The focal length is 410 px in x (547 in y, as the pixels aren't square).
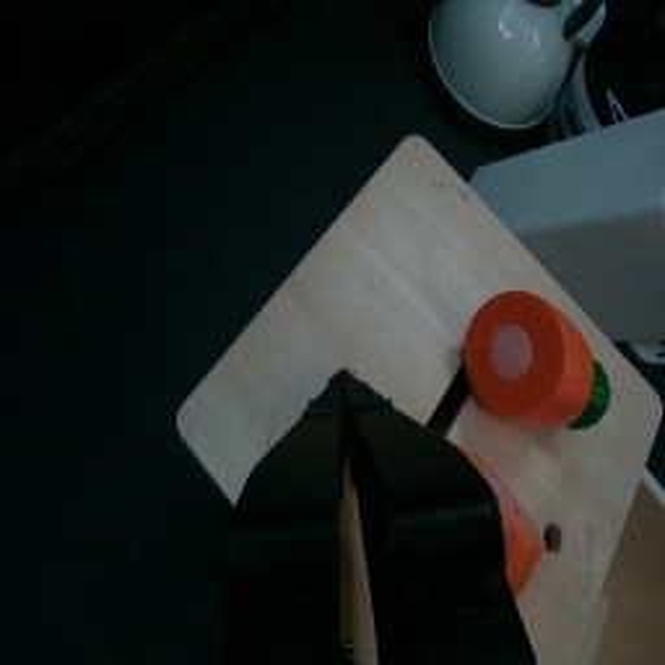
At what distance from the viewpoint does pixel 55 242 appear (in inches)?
11.75

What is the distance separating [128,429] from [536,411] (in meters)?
0.254

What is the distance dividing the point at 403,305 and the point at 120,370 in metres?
0.218

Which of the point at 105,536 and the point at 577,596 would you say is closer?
the point at 577,596

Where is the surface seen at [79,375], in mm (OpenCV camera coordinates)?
(-176, 21, 280)

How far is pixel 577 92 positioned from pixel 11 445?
1.466 ft

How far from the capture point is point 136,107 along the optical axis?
33.5 cm

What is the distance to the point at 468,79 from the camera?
0.345m

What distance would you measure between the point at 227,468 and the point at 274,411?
21 mm

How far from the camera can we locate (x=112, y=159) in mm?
321

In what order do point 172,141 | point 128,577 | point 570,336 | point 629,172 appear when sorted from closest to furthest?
point 570,336 → point 629,172 → point 128,577 → point 172,141

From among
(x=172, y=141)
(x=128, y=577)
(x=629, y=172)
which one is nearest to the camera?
(x=629, y=172)

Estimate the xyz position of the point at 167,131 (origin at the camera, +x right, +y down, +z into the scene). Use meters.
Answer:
(-0.137, -0.127, 0.334)

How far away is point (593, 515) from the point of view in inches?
6.04

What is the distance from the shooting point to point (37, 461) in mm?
263

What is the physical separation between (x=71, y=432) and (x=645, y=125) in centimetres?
37.2

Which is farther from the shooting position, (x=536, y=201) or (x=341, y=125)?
(x=341, y=125)

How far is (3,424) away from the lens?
0.264 metres

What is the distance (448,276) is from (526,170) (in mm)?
136

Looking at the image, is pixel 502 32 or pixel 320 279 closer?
pixel 320 279

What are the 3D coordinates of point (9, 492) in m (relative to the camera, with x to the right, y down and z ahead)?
(-0.206, 0.075, 0.256)

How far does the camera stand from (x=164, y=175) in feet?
1.064

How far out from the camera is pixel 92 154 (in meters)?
0.321
